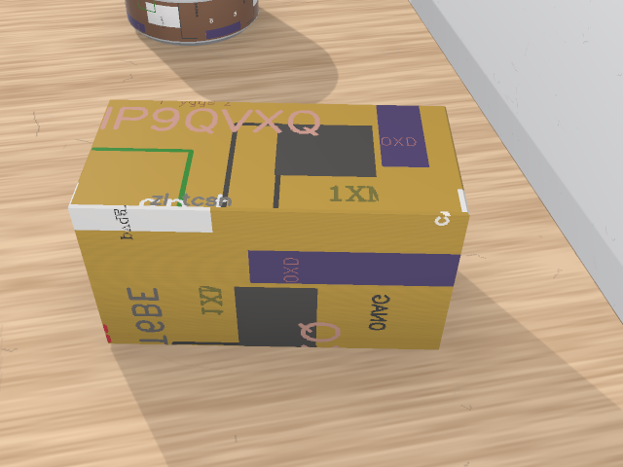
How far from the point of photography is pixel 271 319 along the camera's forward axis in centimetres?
26.2

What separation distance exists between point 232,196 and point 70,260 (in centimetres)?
11.2

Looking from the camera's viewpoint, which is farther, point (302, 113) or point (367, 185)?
point (302, 113)

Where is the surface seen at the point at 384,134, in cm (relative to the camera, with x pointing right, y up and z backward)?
(2.6, 3.5, -25.4)

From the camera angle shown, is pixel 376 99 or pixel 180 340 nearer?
pixel 180 340

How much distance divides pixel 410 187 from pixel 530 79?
0.780 feet

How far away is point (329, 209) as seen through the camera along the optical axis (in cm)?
22.5

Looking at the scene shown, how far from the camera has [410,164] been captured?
24.2 centimetres

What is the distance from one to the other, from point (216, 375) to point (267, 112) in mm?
99

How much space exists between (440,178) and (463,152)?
13.5 centimetres

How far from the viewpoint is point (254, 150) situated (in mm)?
246

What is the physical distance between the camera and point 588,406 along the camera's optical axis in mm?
257

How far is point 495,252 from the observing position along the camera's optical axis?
0.313 m

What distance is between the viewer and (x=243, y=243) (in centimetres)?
23.5

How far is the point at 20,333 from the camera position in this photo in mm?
277

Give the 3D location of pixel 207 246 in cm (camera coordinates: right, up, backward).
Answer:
(-3.4, -0.4, -23.6)
